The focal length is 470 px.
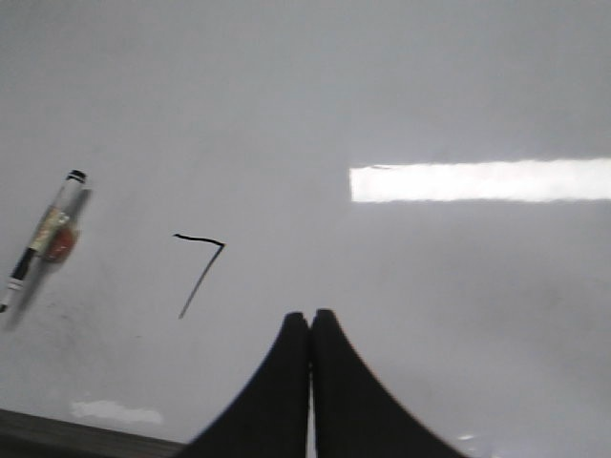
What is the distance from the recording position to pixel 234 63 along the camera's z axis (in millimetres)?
488

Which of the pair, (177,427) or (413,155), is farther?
(413,155)

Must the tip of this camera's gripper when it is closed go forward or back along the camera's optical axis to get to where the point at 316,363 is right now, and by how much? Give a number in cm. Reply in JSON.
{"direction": "back", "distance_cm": 2.8}

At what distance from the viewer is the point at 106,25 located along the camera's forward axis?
568mm

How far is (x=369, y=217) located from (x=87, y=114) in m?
0.338

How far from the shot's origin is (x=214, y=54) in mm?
501

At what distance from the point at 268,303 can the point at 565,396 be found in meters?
0.211

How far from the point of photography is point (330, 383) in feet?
0.265

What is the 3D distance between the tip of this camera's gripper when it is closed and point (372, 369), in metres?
0.230

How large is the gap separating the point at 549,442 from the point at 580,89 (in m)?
0.266

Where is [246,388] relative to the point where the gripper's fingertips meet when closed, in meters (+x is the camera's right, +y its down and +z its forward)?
(-0.011, -0.003, -0.037)

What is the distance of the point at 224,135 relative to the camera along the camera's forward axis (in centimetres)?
45.1

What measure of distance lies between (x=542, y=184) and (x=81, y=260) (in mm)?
396

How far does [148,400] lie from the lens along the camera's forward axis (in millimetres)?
361

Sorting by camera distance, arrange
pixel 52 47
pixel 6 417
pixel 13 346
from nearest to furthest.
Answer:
pixel 6 417 < pixel 13 346 < pixel 52 47

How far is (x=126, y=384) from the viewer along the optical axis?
0.370m

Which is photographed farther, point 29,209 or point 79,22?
point 79,22

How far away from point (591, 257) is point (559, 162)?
0.077 meters

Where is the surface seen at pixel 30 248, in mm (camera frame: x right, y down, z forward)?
(-246, 26, 415)

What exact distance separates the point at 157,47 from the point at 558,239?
45.0 centimetres

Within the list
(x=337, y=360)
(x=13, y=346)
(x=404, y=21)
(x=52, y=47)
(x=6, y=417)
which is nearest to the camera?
(x=337, y=360)

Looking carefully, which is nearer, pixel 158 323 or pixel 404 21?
pixel 158 323

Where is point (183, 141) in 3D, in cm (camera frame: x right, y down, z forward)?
(-12.3, -7.6, 46.0)

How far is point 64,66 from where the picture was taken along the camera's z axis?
0.554 meters

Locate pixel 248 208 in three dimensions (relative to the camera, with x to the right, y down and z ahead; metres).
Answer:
(-0.053, -0.009, 0.409)

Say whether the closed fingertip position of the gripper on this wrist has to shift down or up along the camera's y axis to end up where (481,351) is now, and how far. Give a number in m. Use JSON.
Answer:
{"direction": "down", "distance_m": 0.058}

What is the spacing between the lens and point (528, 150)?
0.368m
